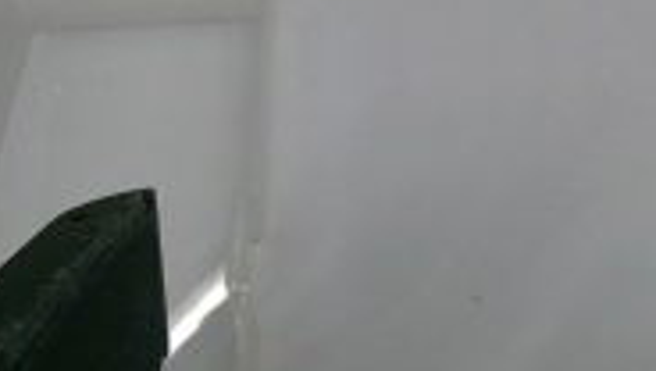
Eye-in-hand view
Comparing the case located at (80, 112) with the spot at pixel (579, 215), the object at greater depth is the case located at (80, 112).
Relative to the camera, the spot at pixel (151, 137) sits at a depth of 207 mm.
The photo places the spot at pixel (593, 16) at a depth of 216 mm.
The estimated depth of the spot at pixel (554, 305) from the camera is 169 mm.
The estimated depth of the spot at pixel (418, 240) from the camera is 182 mm.
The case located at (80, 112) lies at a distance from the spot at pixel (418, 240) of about 100 mm.
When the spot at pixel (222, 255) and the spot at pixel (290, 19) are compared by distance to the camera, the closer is the spot at pixel (222, 255).
